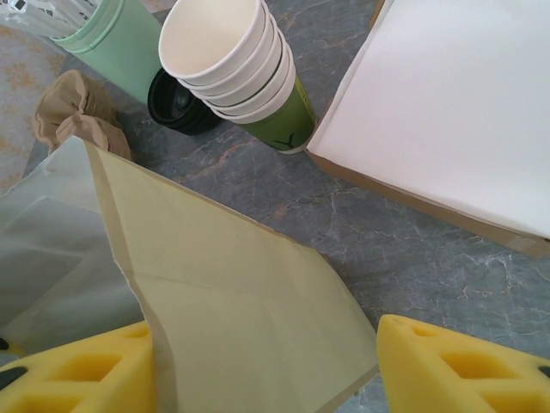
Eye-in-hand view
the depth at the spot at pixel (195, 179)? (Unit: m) 0.440 meters
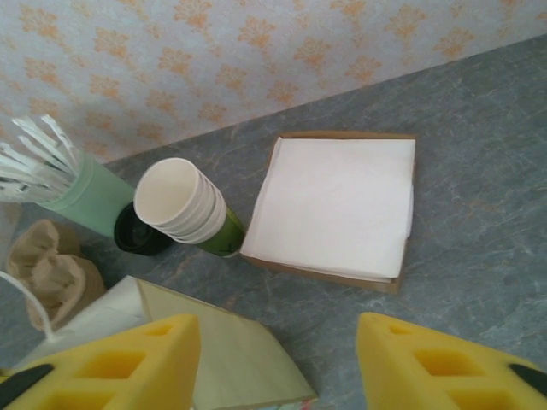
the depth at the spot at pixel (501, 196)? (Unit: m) 0.432 meters
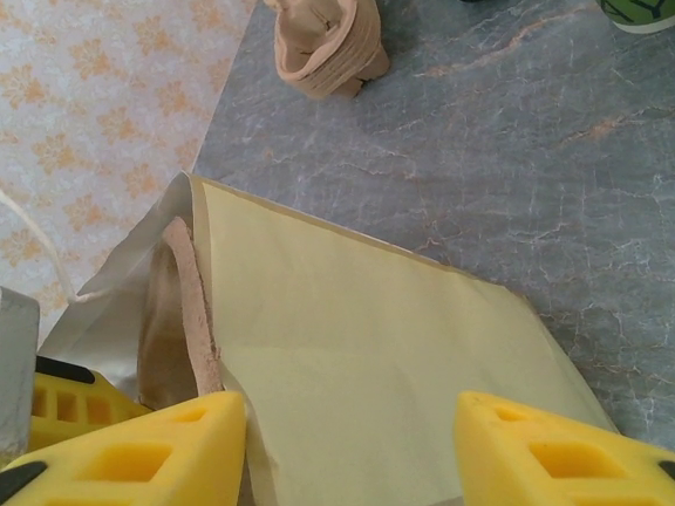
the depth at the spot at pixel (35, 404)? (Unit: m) 0.149 meters
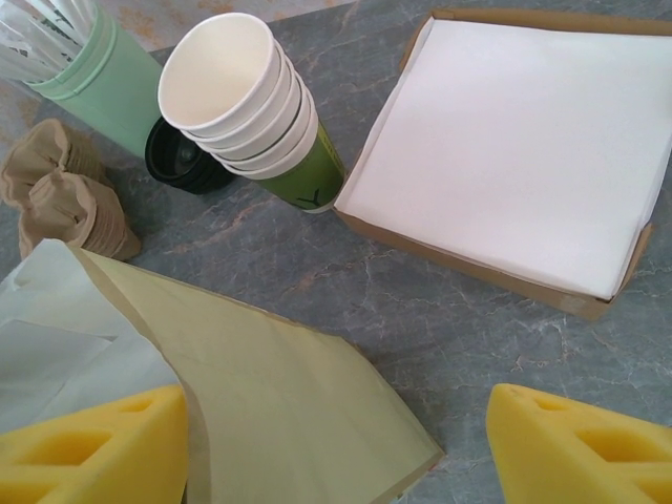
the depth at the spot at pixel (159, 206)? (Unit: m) 0.493 meters
